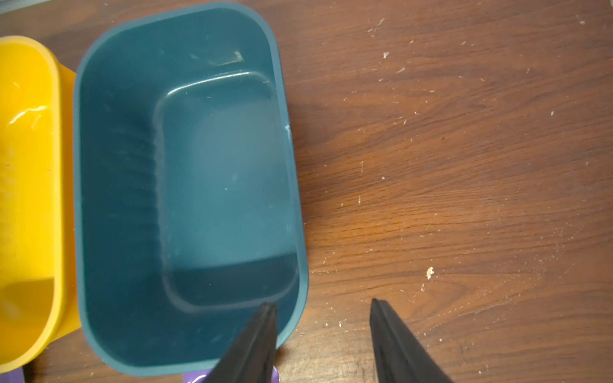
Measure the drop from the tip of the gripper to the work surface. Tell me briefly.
The tips are 111 millimetres up.
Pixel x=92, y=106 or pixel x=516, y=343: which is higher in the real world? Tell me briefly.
It's pixel x=92, y=106.
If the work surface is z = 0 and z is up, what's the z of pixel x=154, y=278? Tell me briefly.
Its height is 16 millimetres.
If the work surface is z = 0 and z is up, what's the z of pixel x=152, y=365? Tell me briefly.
Its height is 67 millimetres.
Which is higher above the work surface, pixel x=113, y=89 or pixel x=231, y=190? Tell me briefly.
Pixel x=113, y=89 is higher.
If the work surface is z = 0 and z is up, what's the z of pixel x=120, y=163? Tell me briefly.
Its height is 40 millimetres.
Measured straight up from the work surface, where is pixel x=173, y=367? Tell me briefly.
It's 69 millimetres up.
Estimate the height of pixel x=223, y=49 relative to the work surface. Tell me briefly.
It's 32 millimetres up.
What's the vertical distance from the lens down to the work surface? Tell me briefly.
It's 212 millimetres up.
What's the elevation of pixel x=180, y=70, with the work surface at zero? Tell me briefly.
It's 19 millimetres up.
